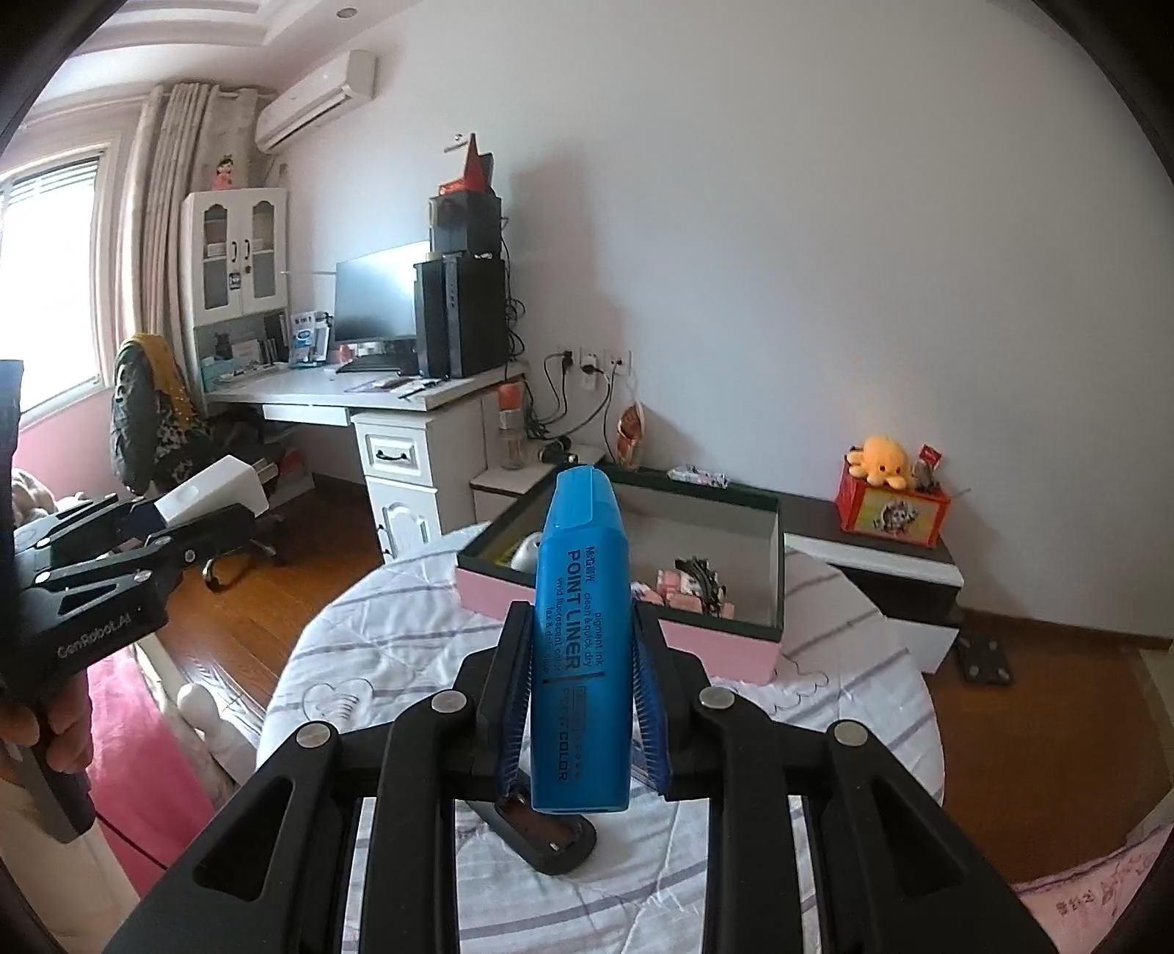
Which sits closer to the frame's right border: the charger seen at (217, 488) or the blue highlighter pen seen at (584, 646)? the blue highlighter pen
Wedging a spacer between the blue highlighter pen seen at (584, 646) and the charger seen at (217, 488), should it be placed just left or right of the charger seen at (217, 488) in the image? right
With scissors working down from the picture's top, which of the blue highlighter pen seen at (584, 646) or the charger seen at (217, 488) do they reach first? the charger
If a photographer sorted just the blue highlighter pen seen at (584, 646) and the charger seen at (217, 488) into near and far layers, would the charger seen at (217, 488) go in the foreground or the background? the background
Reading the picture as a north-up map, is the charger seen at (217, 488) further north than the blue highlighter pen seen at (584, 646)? yes
